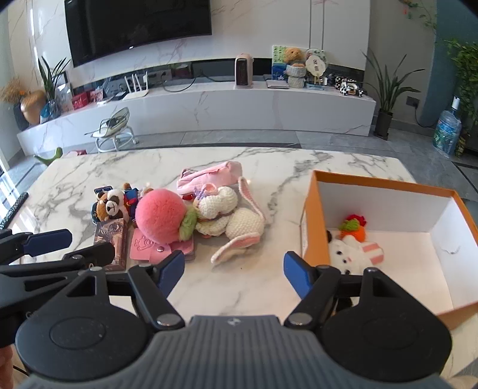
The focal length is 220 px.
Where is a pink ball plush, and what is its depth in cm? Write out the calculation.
Position in the image: (161, 209)
Endpoints: (153, 241), (166, 189)
Apparent size = √((166 − 153)² + (241 − 189)²) = 54 px
True size ≈ 7.6 cm
Depth = focal length × true size / apparent size = 220 × 7.6 / 54 = 31.0 cm
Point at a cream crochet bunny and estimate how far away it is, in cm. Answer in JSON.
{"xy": [220, 215], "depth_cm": 32.4}
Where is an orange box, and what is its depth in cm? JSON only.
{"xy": [425, 231], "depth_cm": 32.6}
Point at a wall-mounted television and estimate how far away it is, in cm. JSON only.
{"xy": [128, 29], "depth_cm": 112.2}
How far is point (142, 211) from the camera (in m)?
0.293
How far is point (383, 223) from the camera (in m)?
0.329
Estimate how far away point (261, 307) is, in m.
0.270
